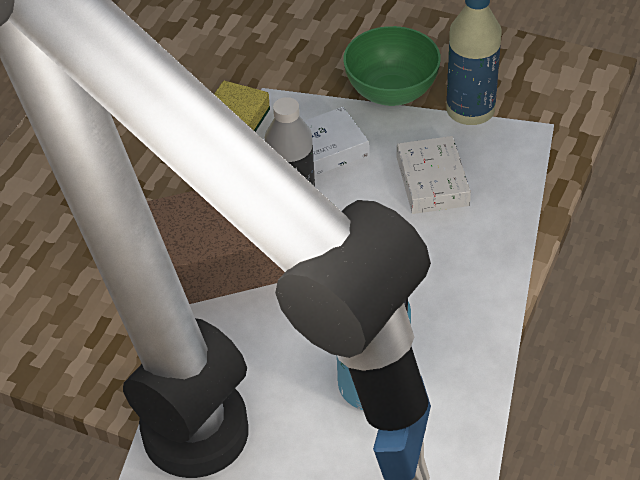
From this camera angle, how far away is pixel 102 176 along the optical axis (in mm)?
1176

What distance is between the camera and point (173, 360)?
132.1 centimetres

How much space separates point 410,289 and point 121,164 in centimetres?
28.8

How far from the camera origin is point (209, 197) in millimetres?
1069

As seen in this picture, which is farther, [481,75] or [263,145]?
[481,75]

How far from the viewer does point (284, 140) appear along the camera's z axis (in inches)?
62.08

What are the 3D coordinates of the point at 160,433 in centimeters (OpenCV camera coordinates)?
(-16.4, 19.9, 139.1)

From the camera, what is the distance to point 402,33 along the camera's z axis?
1810 millimetres

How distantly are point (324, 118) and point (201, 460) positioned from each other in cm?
52.8

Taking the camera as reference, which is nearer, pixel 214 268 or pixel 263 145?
pixel 263 145

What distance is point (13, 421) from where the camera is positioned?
2.490 m

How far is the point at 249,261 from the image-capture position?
1552mm

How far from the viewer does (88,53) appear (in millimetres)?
1043

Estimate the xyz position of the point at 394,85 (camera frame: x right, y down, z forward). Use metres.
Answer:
(0.100, -0.207, 1.808)

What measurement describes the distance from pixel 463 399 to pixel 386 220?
45.8cm

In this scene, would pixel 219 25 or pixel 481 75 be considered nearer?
pixel 481 75

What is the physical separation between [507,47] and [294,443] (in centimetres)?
69.5
